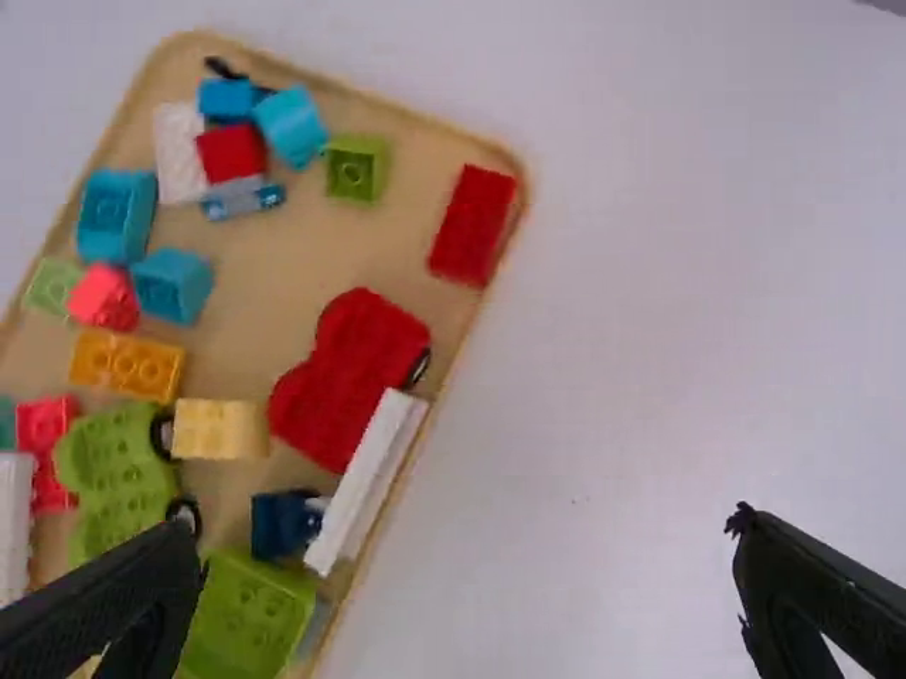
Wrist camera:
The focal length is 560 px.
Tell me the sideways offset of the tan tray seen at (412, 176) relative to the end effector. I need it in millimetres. About 33 mm to the left, I think.
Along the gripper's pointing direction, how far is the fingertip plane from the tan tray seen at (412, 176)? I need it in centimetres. Roughly 28.0 cm ahead of the tips.
